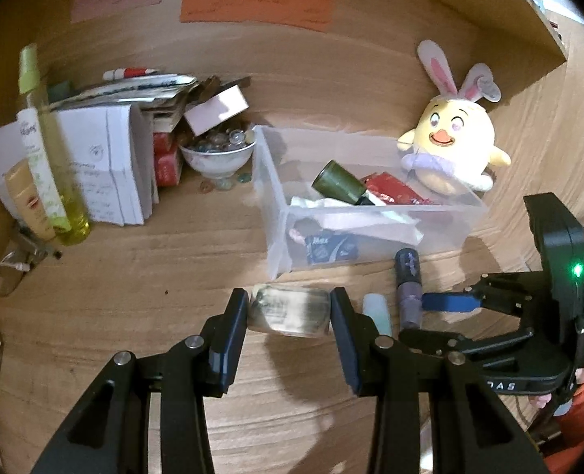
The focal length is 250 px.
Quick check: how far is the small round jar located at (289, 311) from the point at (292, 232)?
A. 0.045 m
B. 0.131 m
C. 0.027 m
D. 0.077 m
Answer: D. 0.077 m
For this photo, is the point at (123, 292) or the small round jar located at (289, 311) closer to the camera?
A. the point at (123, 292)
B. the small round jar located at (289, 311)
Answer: B. the small round jar located at (289, 311)
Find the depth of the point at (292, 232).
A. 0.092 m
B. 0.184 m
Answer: B. 0.184 m
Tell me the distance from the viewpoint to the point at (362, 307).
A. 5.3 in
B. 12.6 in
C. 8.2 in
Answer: C. 8.2 in
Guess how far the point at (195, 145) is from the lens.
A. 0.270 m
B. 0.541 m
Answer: A. 0.270 m
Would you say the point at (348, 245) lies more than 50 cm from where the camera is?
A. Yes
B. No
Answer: B. No
